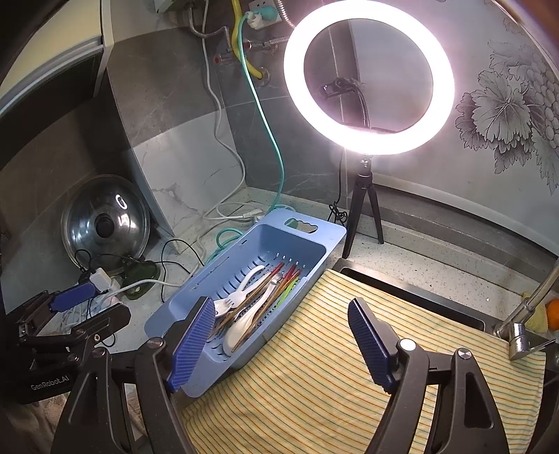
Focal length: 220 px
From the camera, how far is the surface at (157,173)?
454 mm

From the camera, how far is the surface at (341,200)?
498 mm

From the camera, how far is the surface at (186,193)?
542 mm

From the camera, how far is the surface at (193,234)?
589 mm

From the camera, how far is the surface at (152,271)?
510 mm

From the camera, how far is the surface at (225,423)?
208 mm

